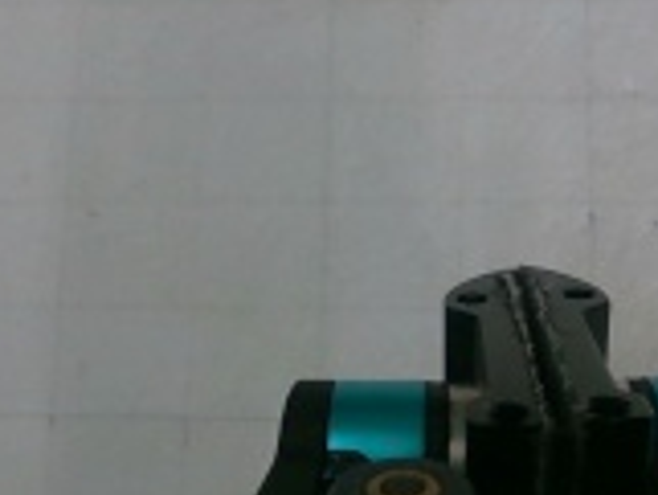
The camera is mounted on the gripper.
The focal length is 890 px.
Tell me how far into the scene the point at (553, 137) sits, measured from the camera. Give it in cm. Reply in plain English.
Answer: About 15.7 cm from the camera.
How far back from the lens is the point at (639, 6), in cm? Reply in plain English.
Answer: Close to 16.0 cm.
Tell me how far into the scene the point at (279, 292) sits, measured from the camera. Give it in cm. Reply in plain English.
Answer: Around 15.7 cm.
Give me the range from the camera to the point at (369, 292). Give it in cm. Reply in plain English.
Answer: Estimated at 15.5 cm.
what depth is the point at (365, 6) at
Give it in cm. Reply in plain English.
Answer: The camera is 16.8 cm from the point at (365, 6).
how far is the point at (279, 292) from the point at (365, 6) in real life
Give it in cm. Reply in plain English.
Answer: Estimated: 5.6 cm.
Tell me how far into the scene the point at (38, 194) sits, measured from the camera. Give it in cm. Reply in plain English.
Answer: About 16.9 cm from the camera.
